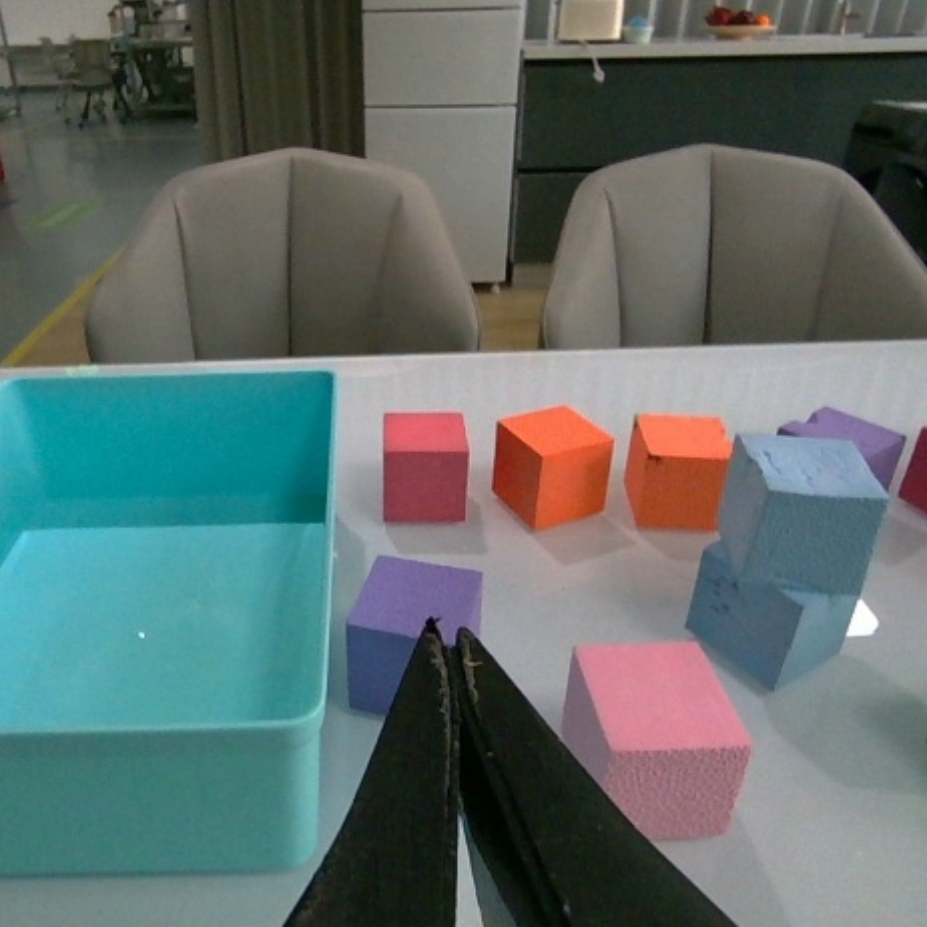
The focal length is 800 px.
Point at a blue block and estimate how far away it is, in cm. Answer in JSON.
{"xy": [805, 504], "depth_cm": 38.1}
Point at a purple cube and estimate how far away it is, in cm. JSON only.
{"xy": [881, 446], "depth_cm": 53.1}
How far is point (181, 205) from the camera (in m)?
1.022
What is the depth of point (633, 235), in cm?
104.0
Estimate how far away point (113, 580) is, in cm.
52.2
